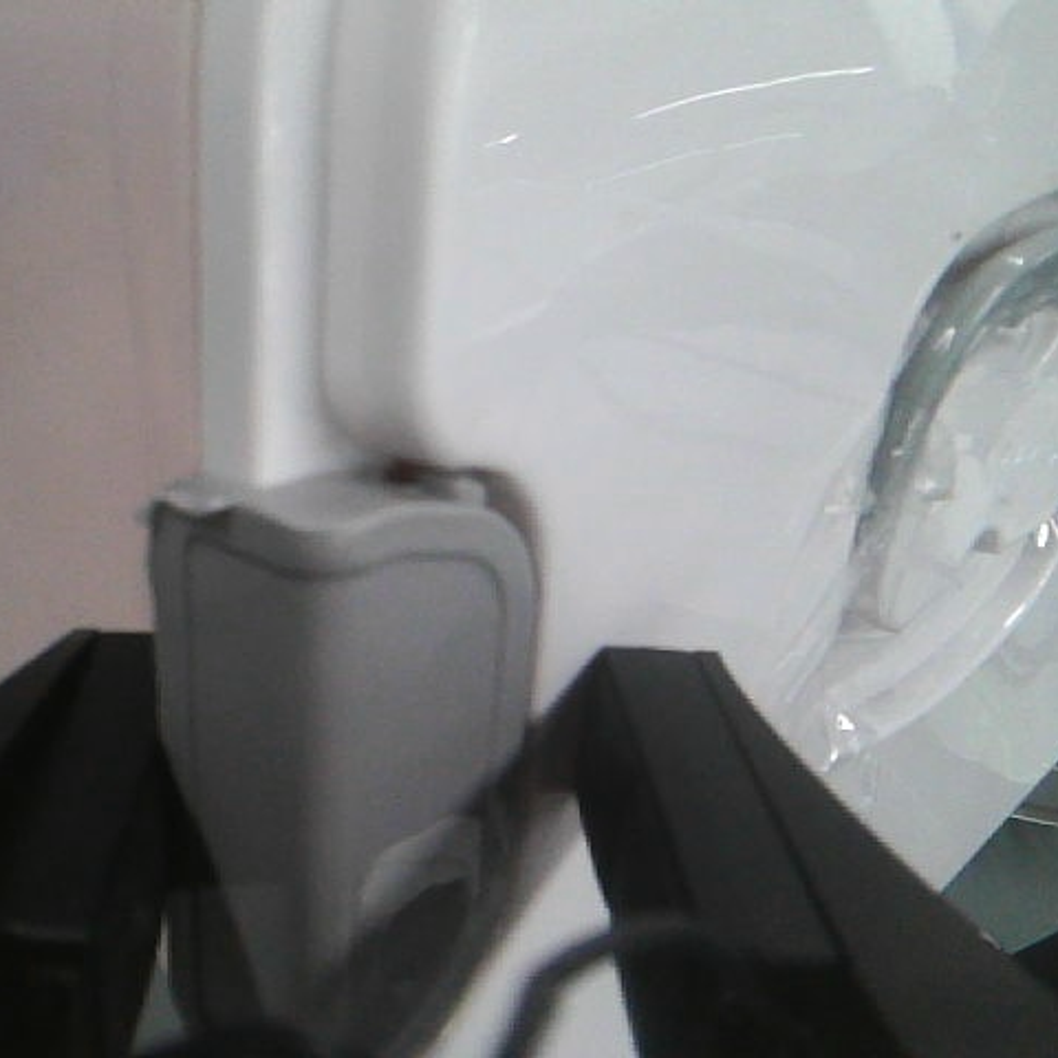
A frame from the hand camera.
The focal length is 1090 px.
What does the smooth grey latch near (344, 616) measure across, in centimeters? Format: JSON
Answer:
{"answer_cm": 3.3}
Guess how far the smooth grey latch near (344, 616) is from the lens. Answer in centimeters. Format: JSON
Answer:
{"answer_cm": 8.3}
